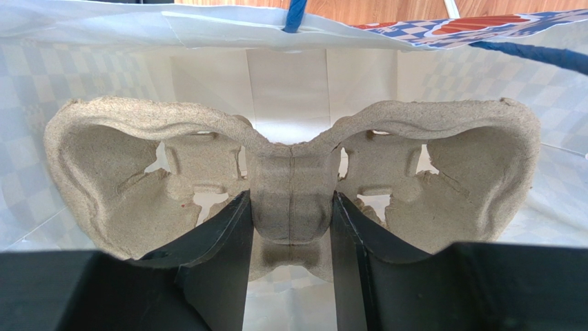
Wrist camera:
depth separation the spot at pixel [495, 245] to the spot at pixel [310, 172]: 9 cm.
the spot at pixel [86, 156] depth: 13 cm.
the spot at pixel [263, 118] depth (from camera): 38 cm.
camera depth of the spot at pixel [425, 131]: 11 cm.
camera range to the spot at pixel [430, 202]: 17 cm.
